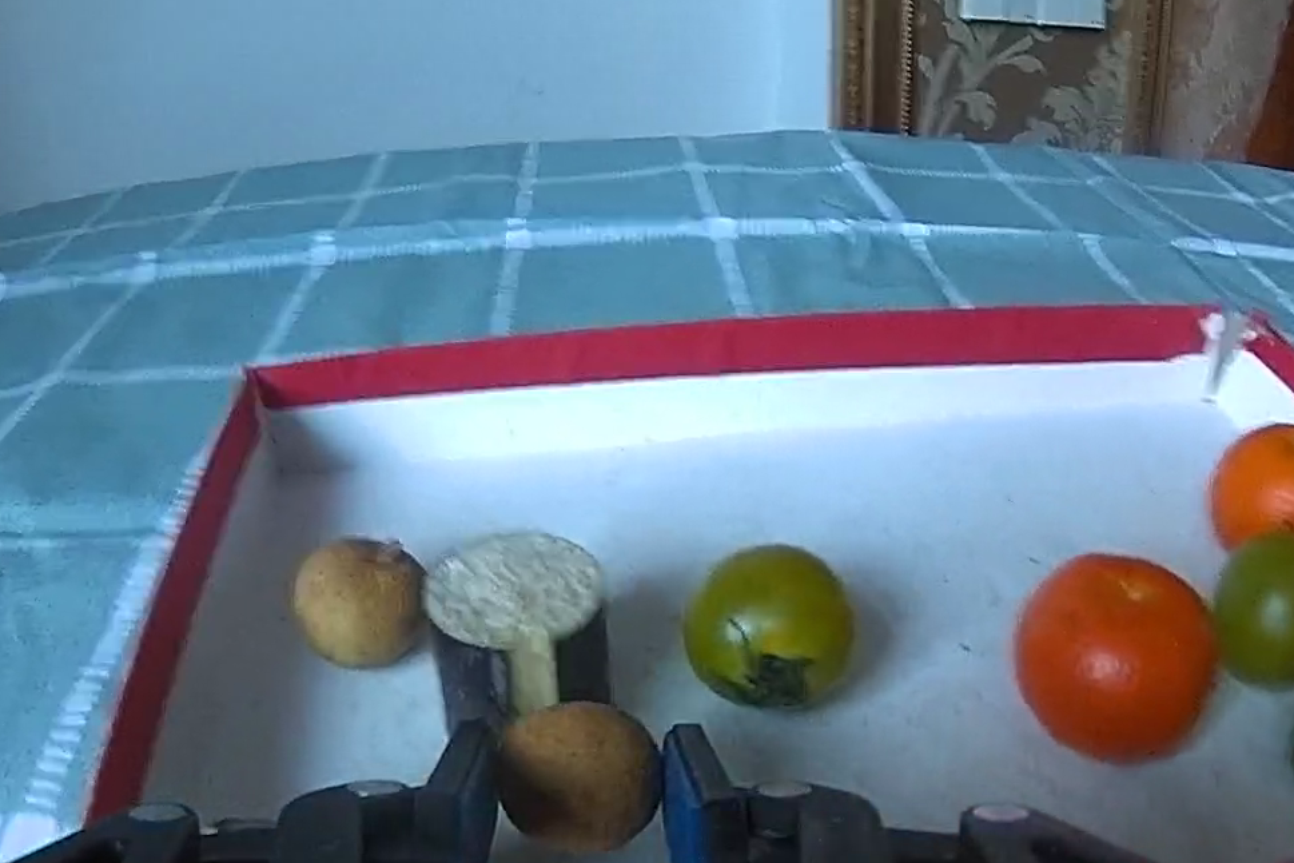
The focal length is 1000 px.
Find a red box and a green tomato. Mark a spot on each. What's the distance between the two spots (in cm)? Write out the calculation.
Red box: pixel (171, 592), depth ~ 19.7 cm
Green tomato: pixel (768, 624), depth ~ 18.4 cm
Difference in the image plane ~ 12.1 cm
Depth difference = 19.7 - 18.4 = 1.3 cm
Straight-line distance = sqrt(difference in the image plane**2 + depth difference**2) = sqrt(12.1**2 + 1.3**2) = 12.2 cm
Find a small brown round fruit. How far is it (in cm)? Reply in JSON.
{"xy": [576, 772], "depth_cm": 13.5}
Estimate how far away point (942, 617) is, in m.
0.223
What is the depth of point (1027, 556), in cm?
23.9
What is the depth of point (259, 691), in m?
0.209
